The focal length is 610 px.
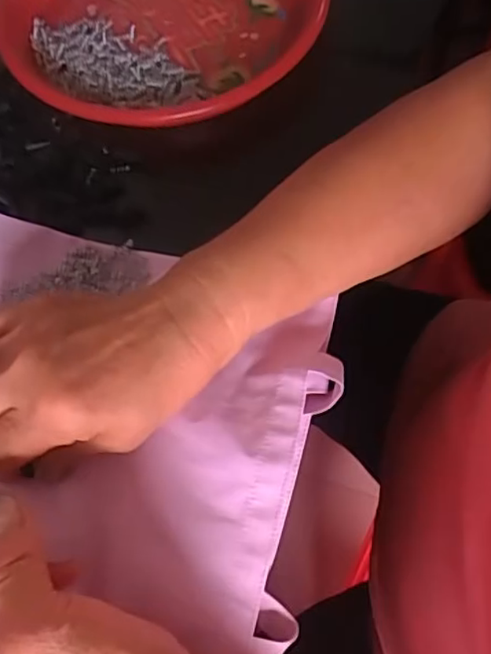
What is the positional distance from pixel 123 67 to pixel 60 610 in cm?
36.4

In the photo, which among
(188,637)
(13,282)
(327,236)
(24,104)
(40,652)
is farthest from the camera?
(24,104)

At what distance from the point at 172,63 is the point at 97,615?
36.9 cm

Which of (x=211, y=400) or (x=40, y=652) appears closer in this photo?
(x=40, y=652)

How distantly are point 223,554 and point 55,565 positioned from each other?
3.10 inches

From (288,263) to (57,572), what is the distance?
18.2 cm

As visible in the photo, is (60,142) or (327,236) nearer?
(327,236)

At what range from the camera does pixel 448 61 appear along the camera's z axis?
122.6 cm

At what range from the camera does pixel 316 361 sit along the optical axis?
1.068 ft

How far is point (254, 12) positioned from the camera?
1.527 feet

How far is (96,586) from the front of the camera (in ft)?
0.94

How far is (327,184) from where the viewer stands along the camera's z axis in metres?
0.32

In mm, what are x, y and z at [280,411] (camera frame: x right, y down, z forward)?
(19, 44, 315)

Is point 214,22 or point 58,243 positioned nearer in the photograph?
point 58,243

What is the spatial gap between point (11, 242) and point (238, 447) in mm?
196

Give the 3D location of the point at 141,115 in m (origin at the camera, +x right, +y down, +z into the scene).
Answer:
(-0.067, -0.139, 0.409)

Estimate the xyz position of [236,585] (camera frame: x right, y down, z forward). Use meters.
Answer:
(-0.004, 0.123, 0.288)

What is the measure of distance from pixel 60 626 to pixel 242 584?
94mm

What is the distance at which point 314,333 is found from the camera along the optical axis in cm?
34.3

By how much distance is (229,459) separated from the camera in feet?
1.00

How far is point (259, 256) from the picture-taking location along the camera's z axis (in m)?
0.30

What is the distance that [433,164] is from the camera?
326 millimetres

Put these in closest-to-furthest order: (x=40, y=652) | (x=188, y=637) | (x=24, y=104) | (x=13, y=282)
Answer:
(x=40, y=652) → (x=188, y=637) → (x=13, y=282) → (x=24, y=104)
